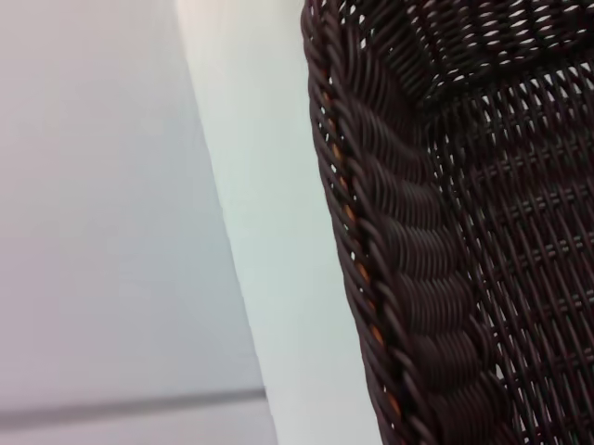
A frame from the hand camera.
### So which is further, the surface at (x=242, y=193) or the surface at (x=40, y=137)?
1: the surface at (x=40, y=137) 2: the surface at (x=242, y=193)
2

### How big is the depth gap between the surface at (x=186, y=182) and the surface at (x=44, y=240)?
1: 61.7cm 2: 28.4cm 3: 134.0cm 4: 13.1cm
4

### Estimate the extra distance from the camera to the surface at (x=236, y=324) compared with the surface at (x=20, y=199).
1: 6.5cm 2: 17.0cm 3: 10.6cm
3

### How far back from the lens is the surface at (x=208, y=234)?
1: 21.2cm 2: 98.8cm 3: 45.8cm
3

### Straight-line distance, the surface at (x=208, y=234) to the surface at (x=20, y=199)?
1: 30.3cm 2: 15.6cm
2

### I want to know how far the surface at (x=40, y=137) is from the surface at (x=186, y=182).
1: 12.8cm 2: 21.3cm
1

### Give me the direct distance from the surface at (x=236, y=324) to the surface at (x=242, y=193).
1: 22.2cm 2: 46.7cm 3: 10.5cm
3

